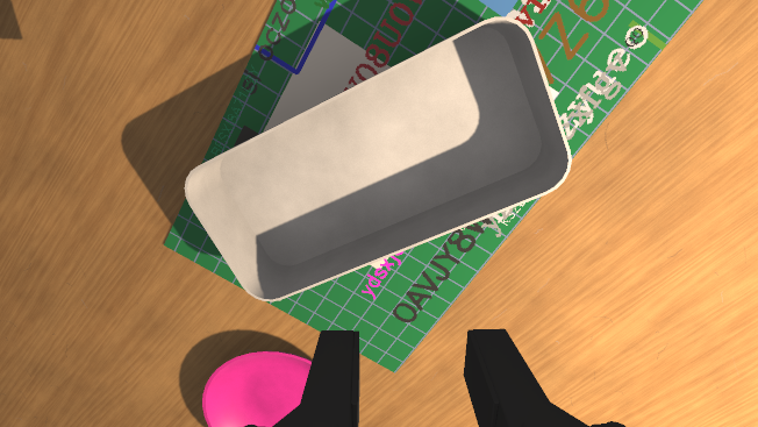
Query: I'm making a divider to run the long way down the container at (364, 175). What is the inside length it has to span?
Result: approximately 23.5 cm
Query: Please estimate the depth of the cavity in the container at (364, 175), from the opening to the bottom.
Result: approximately 5.3 cm
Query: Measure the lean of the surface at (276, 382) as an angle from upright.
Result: approximately 90°
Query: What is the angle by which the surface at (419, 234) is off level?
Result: approximately 90°
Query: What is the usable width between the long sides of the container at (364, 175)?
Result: approximately 10.7 cm
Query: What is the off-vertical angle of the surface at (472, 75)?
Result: approximately 90°
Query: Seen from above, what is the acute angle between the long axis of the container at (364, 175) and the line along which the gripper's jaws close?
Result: approximately 25°
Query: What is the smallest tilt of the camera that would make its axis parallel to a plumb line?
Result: approximately 21°
